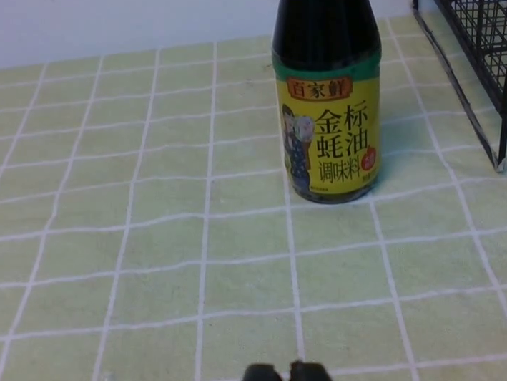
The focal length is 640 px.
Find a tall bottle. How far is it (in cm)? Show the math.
Position in the image: (326, 29)
Opposite edges: (277, 93), (378, 93)
Size in pixels = 378 - 277 = 101 px
Actual size: about 5.2 cm
Distance from the camera = focal length * actual size / size in pixels = 640 * 5.2 / 101 = 33.0 cm
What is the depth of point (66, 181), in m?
0.418
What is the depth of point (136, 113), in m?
0.474
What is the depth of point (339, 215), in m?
0.363
